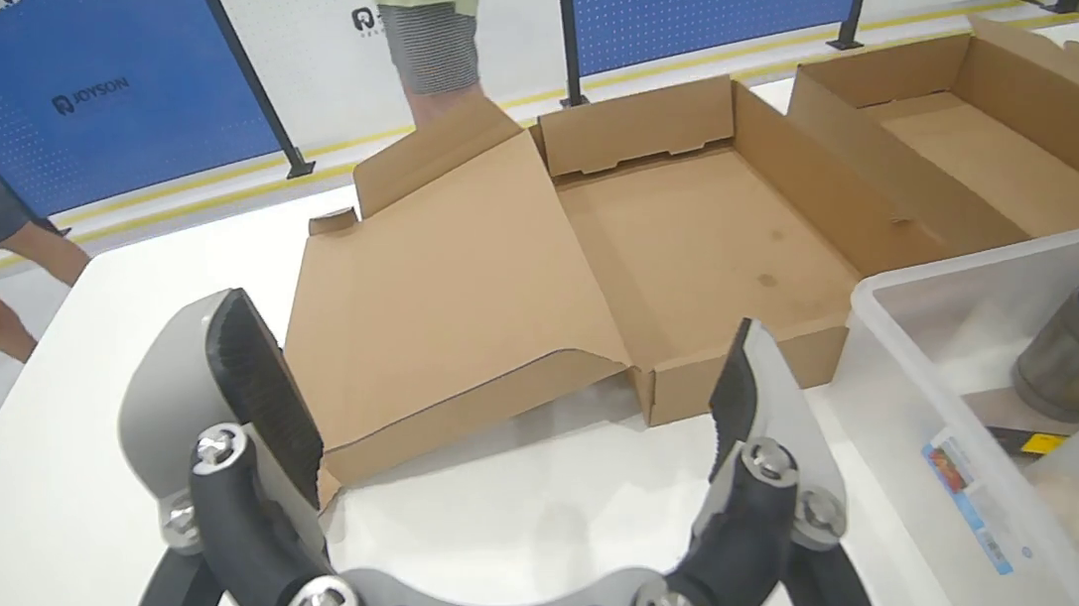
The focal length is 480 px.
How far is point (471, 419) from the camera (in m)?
0.272
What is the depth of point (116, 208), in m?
2.688
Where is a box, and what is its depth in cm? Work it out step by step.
Position in the image: (504, 270)
Opposite edges: (289, 328), (943, 174)
Apparent span = √((943 − 289)² + (328 − 174)²) = 672 px
Physical span ≈ 54.9 cm
Distance from the camera = focal length × physical span / apparent span = 480 × 54.9 / 672 = 39.2 cm
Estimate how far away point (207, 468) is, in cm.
8.1
